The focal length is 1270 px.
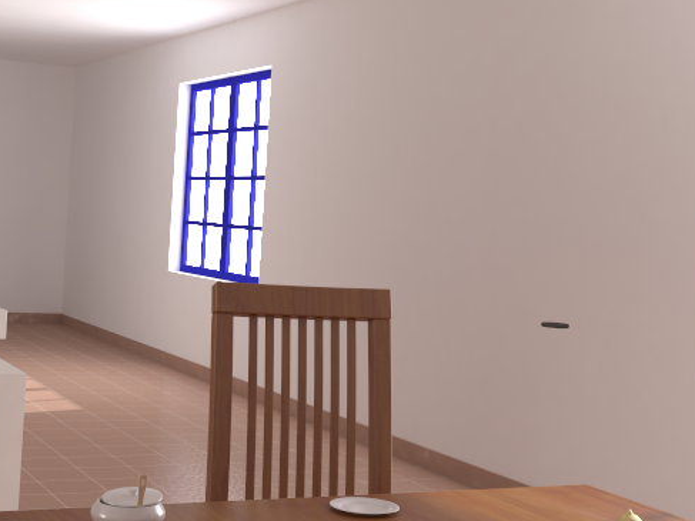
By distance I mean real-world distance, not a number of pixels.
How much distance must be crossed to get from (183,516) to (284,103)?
6.15 m

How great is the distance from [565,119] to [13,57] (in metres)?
7.59

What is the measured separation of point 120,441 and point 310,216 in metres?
1.86

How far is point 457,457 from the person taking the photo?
19.6ft

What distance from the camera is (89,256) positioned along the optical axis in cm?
1152

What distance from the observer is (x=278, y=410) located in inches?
304

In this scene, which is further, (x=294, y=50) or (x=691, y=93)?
(x=294, y=50)

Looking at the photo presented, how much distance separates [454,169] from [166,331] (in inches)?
161

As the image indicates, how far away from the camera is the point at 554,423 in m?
5.33

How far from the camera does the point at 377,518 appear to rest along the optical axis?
1.92 metres

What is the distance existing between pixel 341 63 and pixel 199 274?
266 centimetres

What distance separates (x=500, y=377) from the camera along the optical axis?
569 cm

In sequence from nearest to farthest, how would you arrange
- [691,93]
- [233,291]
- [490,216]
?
[233,291] < [691,93] < [490,216]

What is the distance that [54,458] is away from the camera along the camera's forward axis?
229 inches

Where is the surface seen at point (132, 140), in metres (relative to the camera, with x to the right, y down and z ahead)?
(-1.81, -1.01, 10.54)

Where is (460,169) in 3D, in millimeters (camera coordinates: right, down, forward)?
(536, -436, 6039)

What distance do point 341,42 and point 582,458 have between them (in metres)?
3.05

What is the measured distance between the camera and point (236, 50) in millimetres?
8590

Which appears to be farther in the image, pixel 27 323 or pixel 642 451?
pixel 27 323

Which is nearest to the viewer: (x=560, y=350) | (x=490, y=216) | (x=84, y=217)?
(x=560, y=350)

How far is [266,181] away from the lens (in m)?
8.05

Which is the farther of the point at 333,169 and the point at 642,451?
the point at 333,169

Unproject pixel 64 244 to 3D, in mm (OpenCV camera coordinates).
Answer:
(-2756, -153, 12255)
